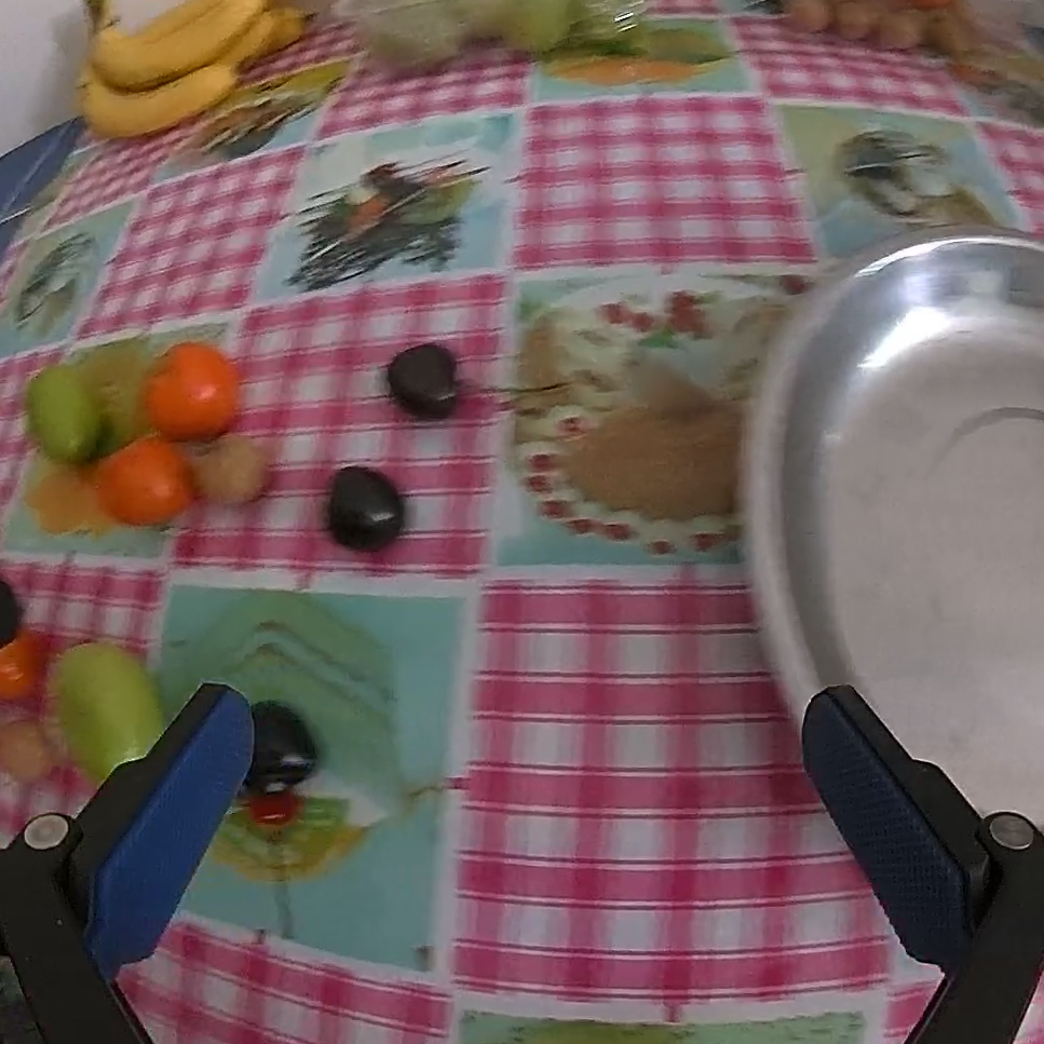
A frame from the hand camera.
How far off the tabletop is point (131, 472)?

It's 2.9 cm up.

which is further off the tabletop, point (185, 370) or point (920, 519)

Point (185, 370) is higher.

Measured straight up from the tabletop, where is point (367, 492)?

It's 1.7 cm up.

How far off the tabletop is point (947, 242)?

Its height is 3.1 cm.

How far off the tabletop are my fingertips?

The drop is 5.4 cm.

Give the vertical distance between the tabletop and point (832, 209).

Its height is 0.0 cm.

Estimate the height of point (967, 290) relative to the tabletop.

Its height is 1.6 cm.

